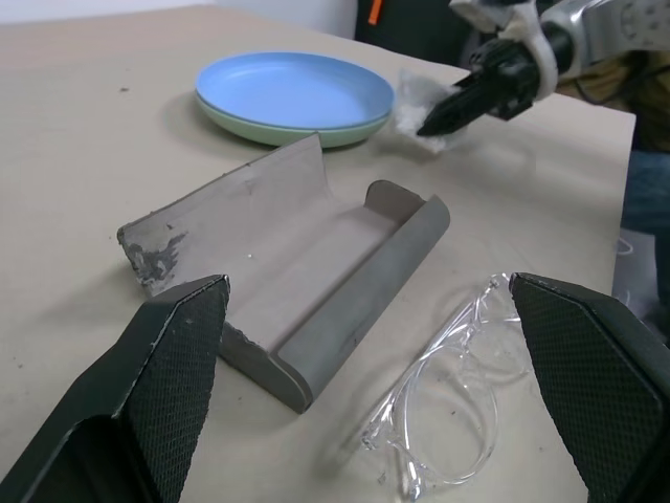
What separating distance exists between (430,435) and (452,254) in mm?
123

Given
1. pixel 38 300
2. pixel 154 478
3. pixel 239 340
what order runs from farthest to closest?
pixel 38 300, pixel 239 340, pixel 154 478

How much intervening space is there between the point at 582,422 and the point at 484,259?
190 mm

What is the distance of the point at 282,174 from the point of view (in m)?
0.242

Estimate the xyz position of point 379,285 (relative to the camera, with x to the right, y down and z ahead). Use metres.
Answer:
(0.021, 0.015, 0.192)

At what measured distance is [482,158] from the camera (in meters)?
0.364

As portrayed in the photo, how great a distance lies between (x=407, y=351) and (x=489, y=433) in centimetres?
4.8

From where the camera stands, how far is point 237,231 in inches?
8.60

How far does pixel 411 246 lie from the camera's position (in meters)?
0.217

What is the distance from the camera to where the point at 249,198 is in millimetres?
223

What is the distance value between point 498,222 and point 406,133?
0.362 feet

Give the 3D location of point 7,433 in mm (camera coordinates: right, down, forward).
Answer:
(-115, 63, 143)

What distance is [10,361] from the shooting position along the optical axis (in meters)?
0.165

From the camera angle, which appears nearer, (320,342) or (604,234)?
(320,342)

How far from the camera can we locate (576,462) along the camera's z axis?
0.075 m

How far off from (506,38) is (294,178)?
21.2 cm

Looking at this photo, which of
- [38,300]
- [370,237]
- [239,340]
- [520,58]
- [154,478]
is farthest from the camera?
[520,58]

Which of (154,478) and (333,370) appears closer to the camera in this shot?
(154,478)

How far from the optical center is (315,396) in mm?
154

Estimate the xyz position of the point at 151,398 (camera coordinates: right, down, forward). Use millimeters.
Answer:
(-28, 22, 63)

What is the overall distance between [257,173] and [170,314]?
0.163 m

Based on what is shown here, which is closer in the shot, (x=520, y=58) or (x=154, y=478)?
(x=154, y=478)

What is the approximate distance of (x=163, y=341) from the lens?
0.068 meters
